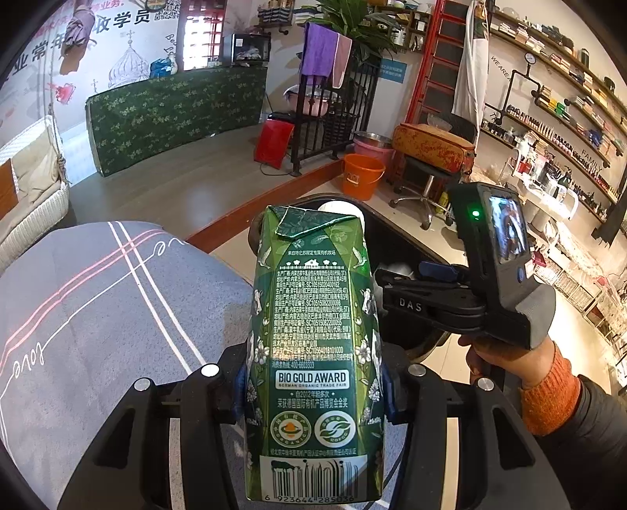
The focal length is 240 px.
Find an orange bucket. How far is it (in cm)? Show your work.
Location: (362, 170)
Opposite edges: (343, 171), (377, 182)
Size in pixels = √((377 - 343)² + (182 - 171)²) = 36 px
Physical size ≈ 23.1 cm
Depth = focal length · physical size / size in pixels = 240 · 23.1 / 36 = 154.0 cm
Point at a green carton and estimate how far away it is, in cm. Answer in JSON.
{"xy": [314, 401], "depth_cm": 6.9}
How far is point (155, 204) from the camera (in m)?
1.09
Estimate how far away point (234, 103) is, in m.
1.95
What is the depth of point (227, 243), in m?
1.14
